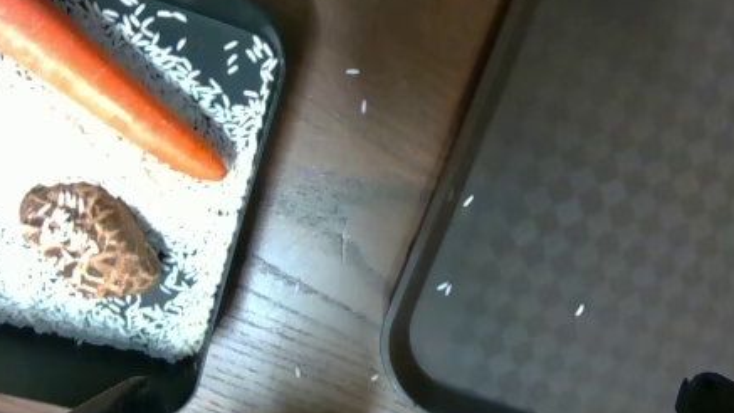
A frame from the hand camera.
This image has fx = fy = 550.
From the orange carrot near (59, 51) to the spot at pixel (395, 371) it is 21.0 cm.
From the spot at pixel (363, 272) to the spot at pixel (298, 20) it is 12.4 cm.
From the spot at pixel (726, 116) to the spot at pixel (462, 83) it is 13.8 cm.
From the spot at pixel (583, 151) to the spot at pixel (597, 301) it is 8.1 cm.
